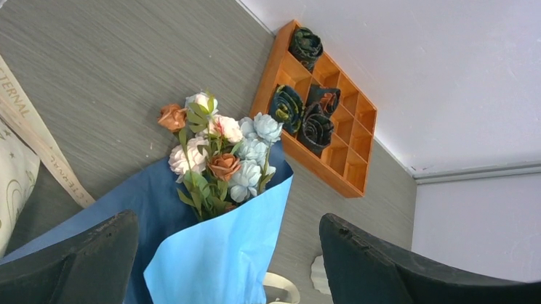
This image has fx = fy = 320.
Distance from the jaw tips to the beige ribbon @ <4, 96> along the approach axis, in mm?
Something like 230 mm.
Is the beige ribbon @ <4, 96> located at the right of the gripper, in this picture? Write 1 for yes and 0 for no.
0
